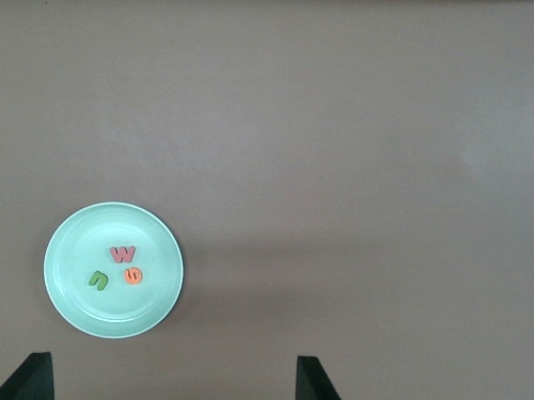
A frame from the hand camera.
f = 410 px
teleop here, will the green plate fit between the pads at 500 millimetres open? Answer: yes
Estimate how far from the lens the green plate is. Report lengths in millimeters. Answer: 611 millimetres
